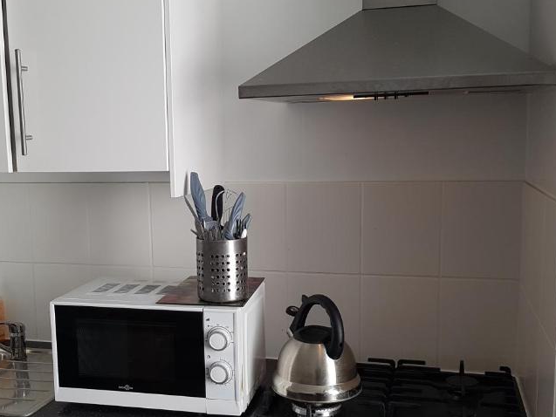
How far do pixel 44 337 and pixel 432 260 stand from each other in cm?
121

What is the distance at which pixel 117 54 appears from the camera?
1505 millimetres

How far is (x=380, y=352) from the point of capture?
1.83 m

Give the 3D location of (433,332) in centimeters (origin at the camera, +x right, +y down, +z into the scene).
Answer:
(41, 33, 179)

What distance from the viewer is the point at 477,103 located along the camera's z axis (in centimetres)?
170

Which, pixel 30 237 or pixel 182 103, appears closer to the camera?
pixel 182 103

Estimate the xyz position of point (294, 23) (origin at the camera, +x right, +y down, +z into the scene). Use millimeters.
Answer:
(43, -494, 1796)

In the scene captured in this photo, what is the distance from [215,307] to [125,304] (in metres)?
0.22

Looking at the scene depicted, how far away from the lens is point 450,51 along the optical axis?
1.38 m

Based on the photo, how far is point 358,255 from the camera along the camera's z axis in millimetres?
1803

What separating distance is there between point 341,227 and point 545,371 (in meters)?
0.67

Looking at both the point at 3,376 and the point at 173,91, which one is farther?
the point at 3,376

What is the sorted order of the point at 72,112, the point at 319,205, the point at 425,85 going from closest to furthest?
the point at 425,85 → the point at 72,112 → the point at 319,205

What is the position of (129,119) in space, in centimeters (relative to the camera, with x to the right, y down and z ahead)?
(-34, -20, 152)

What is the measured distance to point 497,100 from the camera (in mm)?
1691

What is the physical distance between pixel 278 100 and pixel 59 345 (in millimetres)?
807

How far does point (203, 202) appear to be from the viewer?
154cm

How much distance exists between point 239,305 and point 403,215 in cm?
53

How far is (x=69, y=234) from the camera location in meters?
2.00

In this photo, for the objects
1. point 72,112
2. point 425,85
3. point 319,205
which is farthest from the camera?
point 319,205

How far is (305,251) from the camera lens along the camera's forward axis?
6.04 ft

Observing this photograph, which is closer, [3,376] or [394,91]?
[394,91]

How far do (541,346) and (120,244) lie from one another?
1184mm
